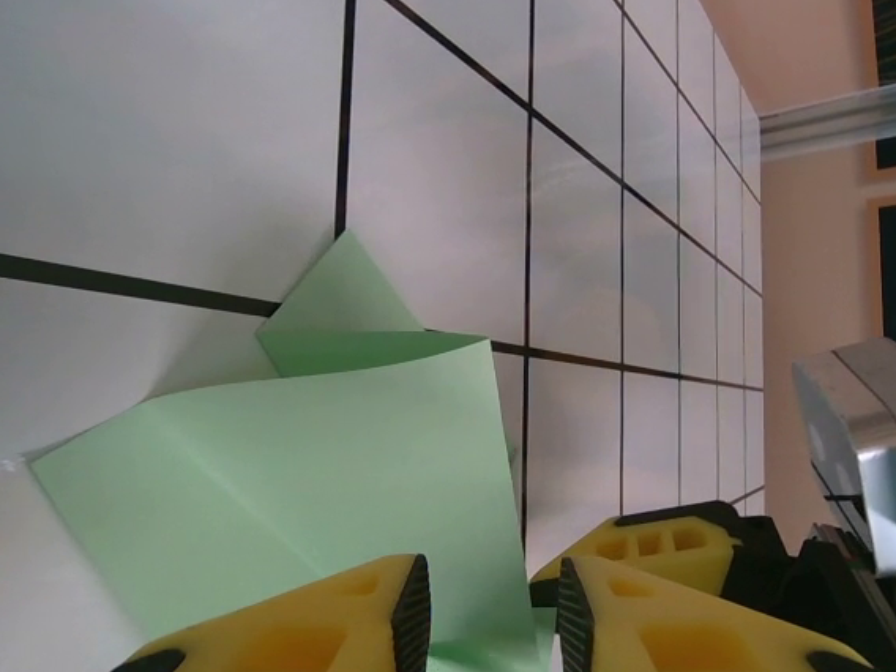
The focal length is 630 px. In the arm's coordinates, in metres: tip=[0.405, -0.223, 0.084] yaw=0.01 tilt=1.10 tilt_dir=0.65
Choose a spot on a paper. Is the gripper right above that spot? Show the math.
Paper: pixel (210, 502)
Spot straight below the gripper: (203, 534)
Gap right in the image ≈ 0.001 m
Gap up in the image ≈ 0.006 m
Image right, in the arm's axes = (cos(yaw), sin(yaw)) = (cos(0.01), sin(0.01)) = (1.000, 0.010)
Image up, in the arm's axes = (-sin(yaw), cos(yaw)) = (-0.010, 1.000)
Move = gap right × image right + gap up × image up = 0.001 × (1.000, 0.010) + 0.006 × (-0.010, 1.000) = (0.001, 0.006) m
New position = tip + move = (0.405, -0.223) + (0.001, 0.006) = (0.406, -0.217) m
Distance to move = √(0.001² + 0.006²) = 0.006 m
Lined up (within 0.02 m)? 0.006 < 0.02, so yes
